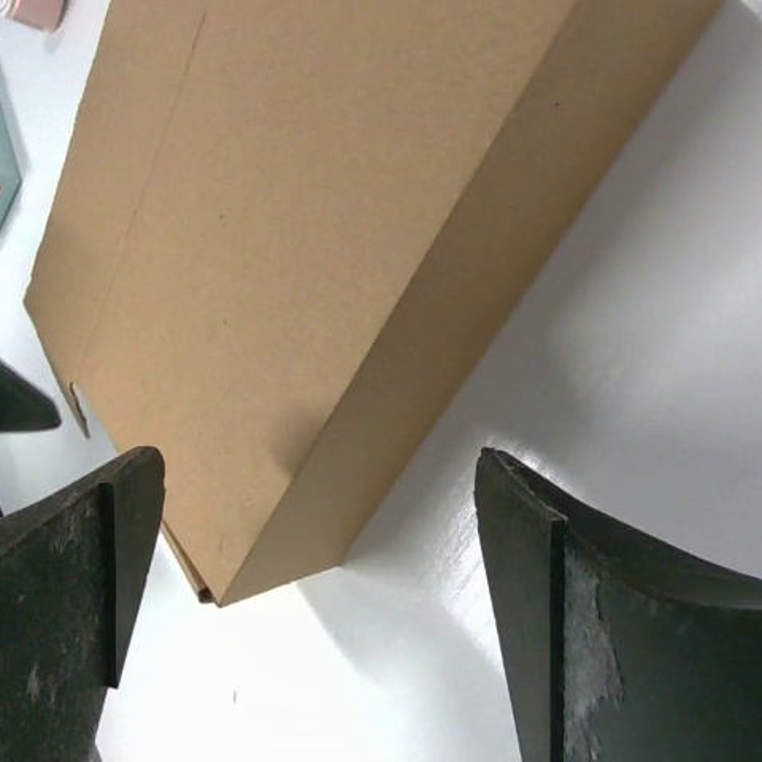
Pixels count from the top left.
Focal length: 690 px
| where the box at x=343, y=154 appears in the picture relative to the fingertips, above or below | above |
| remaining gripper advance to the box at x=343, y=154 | 5.1 centimeters |
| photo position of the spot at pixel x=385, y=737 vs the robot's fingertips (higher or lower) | lower |
